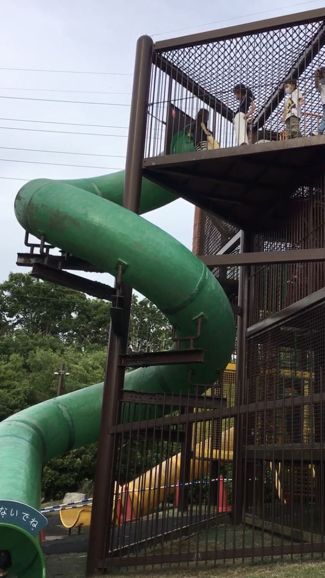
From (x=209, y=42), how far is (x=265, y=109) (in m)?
1.79

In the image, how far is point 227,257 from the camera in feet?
32.3

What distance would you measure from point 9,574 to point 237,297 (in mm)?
10014

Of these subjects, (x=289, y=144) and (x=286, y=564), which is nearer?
(x=286, y=564)

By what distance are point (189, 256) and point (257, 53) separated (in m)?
4.19

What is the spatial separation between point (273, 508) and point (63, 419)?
3.94 meters

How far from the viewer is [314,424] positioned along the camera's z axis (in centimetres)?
915

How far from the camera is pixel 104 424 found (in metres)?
8.52

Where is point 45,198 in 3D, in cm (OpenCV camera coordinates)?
(-180, -140, 877)

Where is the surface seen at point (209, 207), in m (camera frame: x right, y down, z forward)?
(1.01, -1.74, 12.20)

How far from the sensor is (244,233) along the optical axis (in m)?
12.8

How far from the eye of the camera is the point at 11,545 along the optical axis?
599 centimetres

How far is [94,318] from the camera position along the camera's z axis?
5094 cm

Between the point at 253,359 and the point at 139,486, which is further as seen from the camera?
the point at 253,359

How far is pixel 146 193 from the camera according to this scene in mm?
11081

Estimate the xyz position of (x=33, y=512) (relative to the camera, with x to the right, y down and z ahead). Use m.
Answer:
(-1.32, 2.30, 5.85)

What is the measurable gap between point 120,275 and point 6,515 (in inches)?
146

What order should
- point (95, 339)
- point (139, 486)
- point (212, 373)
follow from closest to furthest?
1. point (139, 486)
2. point (212, 373)
3. point (95, 339)

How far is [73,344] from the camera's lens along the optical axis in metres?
47.6

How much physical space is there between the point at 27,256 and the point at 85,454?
1473 cm

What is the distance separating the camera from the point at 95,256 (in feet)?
27.6

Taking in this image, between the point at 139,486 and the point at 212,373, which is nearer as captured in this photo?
the point at 139,486

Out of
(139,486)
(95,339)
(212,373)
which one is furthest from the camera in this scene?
(95,339)
